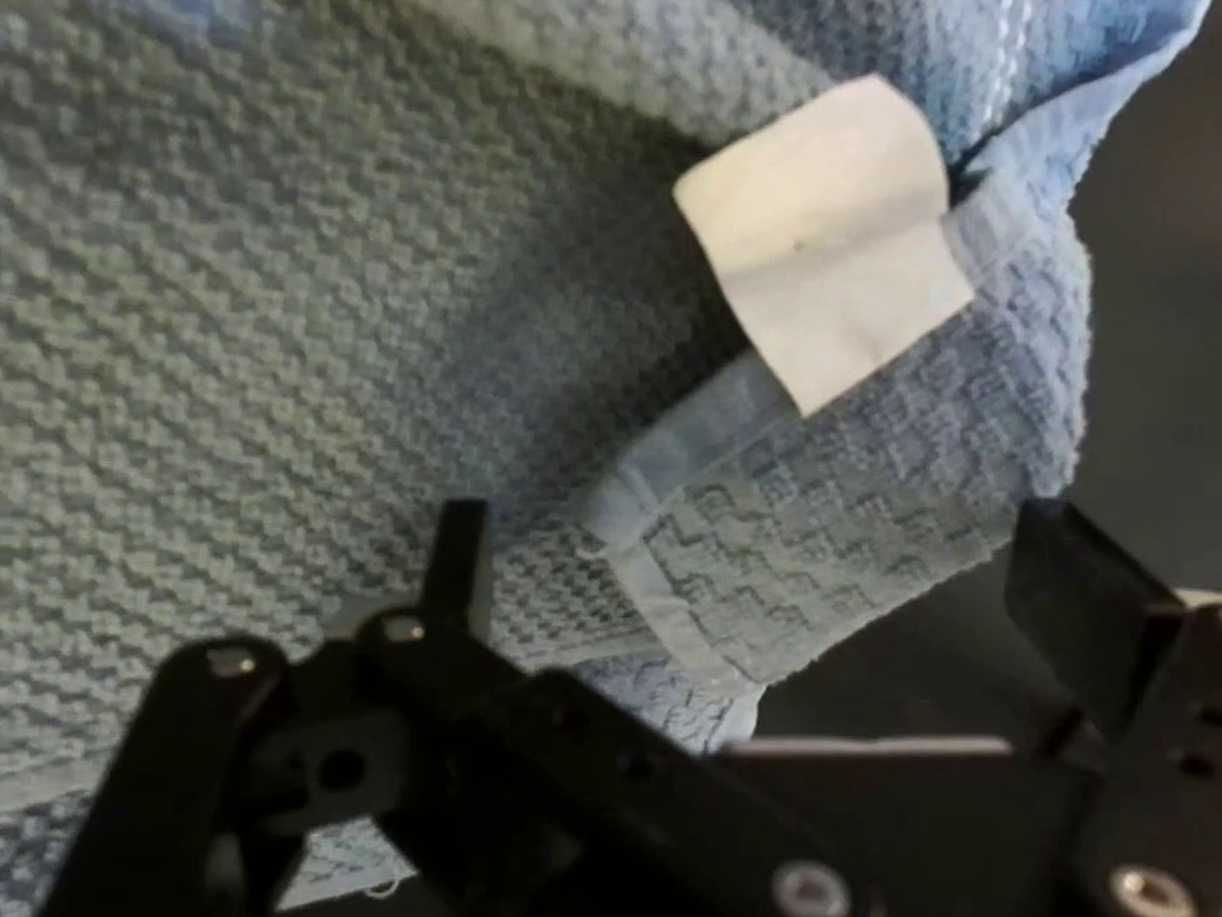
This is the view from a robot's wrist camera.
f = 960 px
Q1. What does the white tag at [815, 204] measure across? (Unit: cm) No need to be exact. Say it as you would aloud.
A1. four centimetres

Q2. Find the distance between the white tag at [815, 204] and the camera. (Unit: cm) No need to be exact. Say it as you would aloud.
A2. fifteen centimetres

